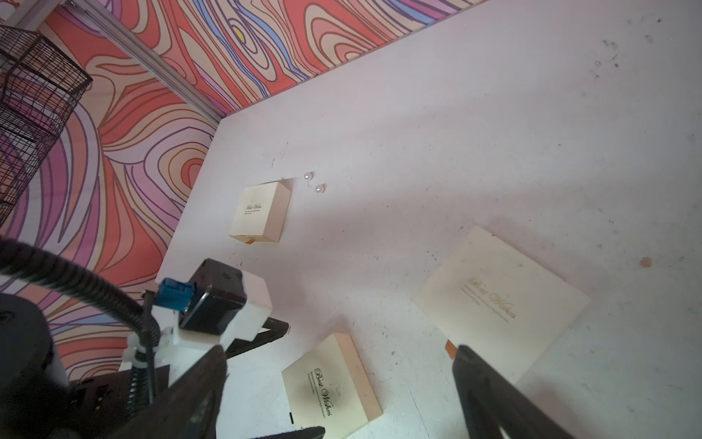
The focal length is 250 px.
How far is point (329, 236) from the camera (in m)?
0.367
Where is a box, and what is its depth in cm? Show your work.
Pixel: (332, 400)
Edges: (290, 405), (365, 374)
Size in pixels = √((365 - 290)² + (405 - 374)²) = 81 px
True size ≈ 8.7 cm
Distance = focal length · true size / size in pixels = 250 · 8.7 / 81 = 26.9 cm
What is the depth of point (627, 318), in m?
0.186
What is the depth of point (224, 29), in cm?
55.3
